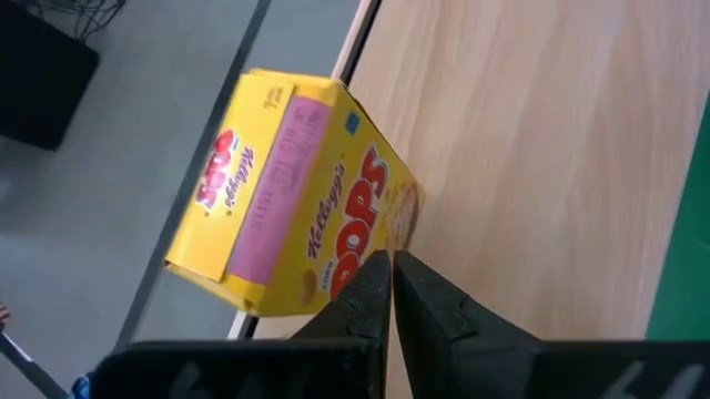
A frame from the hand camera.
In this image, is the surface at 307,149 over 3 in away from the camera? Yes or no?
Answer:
Yes.
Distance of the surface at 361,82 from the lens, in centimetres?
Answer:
24.6 cm.
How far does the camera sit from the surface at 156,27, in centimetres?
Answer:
178.5 cm.
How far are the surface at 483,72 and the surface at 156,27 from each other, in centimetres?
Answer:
207.1 cm.
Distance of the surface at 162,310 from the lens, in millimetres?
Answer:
1360 mm.
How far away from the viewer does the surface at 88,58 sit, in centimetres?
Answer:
185.7 cm.
